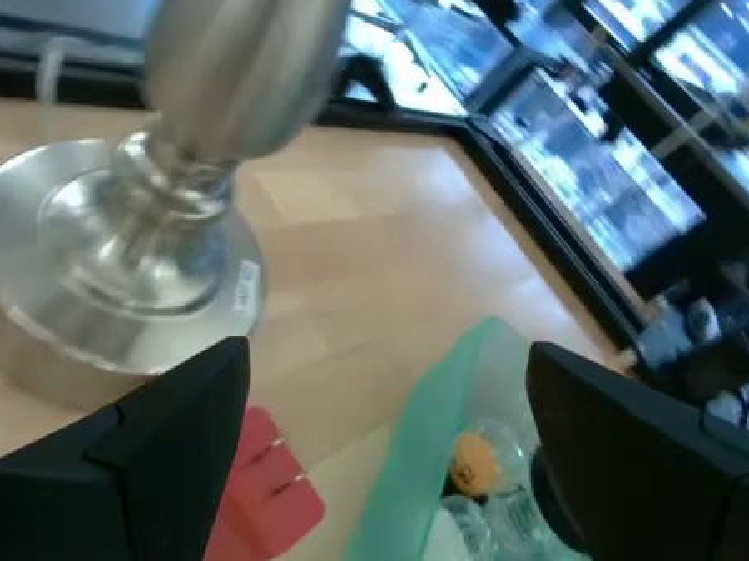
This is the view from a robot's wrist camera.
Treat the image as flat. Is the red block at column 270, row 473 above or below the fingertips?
Below
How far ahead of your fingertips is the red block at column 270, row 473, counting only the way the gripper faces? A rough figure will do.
5 centimeters
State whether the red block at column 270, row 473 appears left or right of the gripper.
Left
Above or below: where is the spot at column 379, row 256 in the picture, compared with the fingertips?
Above
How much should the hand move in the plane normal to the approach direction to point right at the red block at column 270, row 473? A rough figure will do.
Left 3 centimeters, then down 7 centimeters
